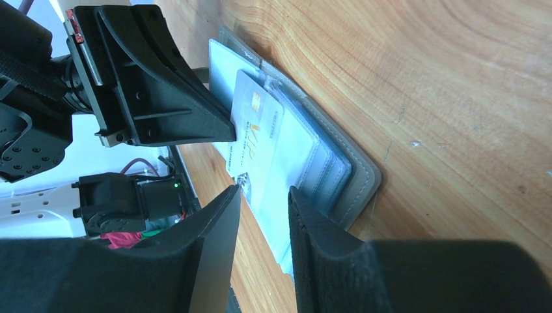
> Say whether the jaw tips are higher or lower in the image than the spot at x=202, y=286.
Higher.
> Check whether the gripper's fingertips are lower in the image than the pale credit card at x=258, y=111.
Yes.
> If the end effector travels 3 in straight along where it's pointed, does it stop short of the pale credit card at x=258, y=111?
No.
